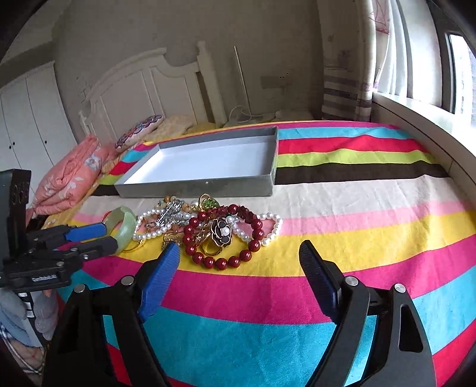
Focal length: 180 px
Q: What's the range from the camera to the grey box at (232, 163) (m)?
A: 0.309 m
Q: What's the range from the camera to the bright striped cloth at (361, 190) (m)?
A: 0.199 m
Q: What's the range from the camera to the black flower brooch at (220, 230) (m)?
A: 0.172 m
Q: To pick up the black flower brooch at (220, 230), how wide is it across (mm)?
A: 20 mm
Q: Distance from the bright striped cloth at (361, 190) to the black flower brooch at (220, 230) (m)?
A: 0.181 m
